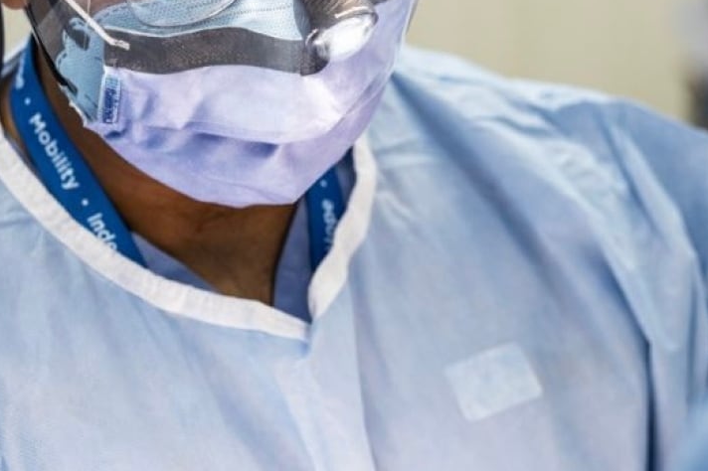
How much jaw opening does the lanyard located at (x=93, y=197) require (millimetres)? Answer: Measured across, the lanyard located at (x=93, y=197) comes to 22 mm.
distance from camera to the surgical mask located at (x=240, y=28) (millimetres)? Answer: The camera sees the surgical mask located at (x=240, y=28) at a depth of 1015 mm.
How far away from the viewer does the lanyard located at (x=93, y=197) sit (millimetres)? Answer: The distance from the camera to the lanyard located at (x=93, y=197) comes out to 1079 mm.
